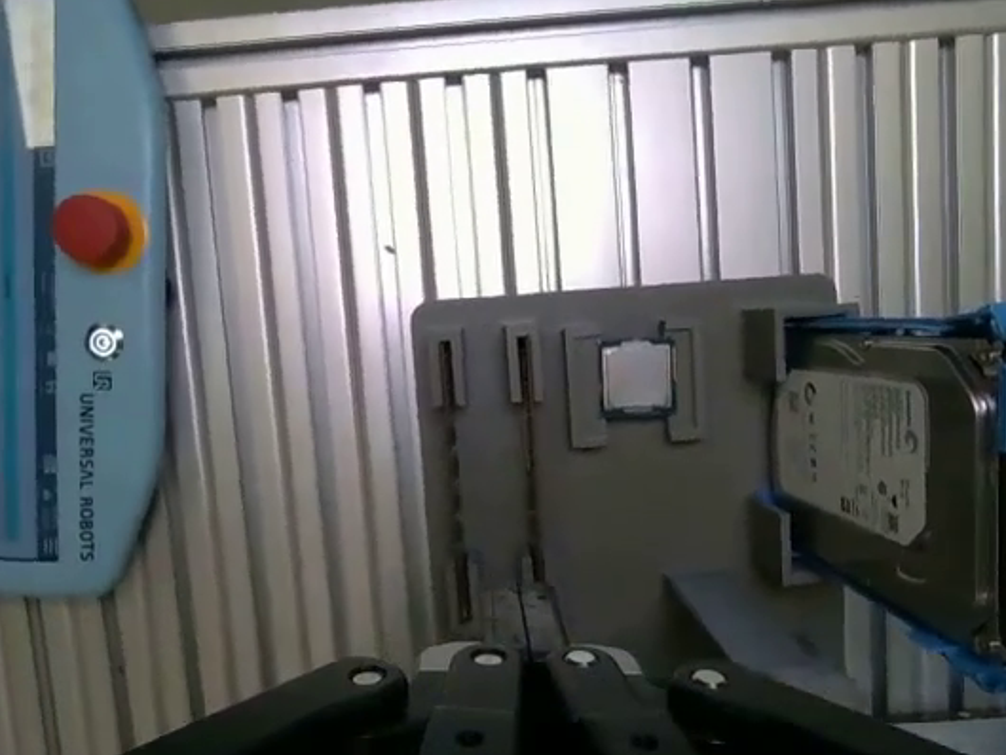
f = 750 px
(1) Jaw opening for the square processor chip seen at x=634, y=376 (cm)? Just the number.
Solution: 3.3
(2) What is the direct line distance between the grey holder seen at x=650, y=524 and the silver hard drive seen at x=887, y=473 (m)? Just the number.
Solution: 0.124
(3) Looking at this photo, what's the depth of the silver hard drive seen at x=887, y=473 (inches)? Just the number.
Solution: 10.6
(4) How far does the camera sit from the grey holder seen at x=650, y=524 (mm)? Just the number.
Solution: 372
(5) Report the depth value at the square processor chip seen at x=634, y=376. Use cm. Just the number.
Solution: 35.4
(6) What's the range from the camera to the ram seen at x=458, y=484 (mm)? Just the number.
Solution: 371
